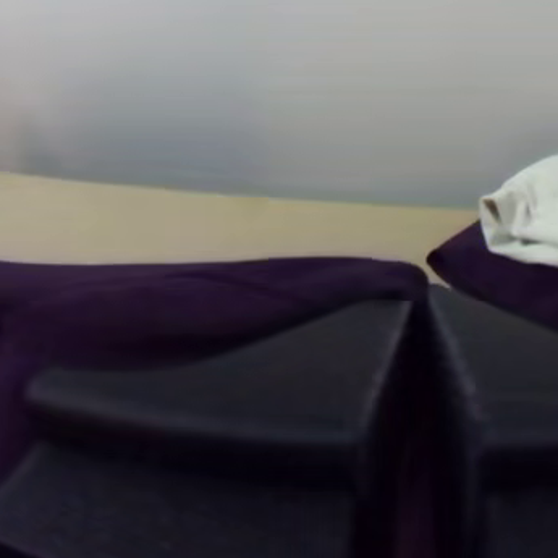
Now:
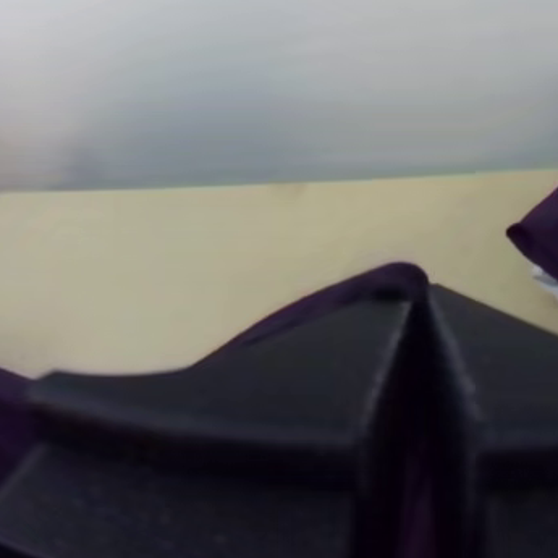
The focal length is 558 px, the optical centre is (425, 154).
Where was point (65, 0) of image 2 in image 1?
[65, 2]
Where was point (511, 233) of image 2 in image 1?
[430, 257]
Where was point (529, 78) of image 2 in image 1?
[465, 130]
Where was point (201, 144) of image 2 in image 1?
[170, 151]
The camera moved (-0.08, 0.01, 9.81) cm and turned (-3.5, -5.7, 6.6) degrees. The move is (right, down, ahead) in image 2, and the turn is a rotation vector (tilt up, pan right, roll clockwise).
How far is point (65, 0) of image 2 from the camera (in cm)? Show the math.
Same point in image 1: (65, 2)
Lens distortion: too large to triangulate
Depth ~ 65.1 cm
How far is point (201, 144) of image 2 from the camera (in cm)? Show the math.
Same point in image 1: (170, 151)
Lens distortion: too large to triangulate
Depth ~ 75.2 cm
